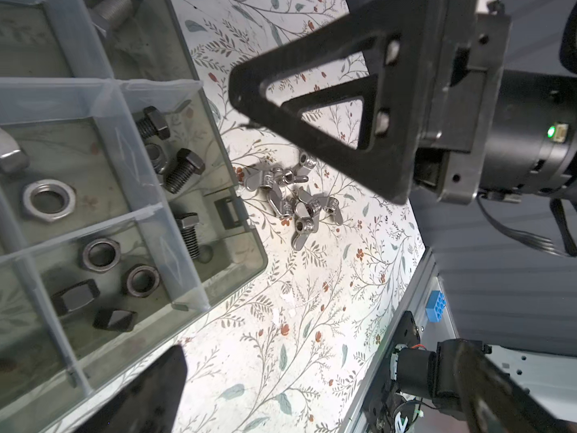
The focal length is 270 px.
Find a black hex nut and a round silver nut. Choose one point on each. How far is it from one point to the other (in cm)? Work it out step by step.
Black hex nut: at (111, 319), depth ≈ 16.9 cm
Round silver nut: at (52, 186), depth ≈ 16.8 cm
Difference in the image plane ≈ 8.5 cm
Depth difference = 16.9 − 16.8 = 0.1 cm
Straight-line distance = √(difference in the image plane² + depth difference²) = √(8.5² + 0.1²) = 8.5 cm
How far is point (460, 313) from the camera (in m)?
0.707
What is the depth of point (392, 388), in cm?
42.0
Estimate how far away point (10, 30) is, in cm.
17.2
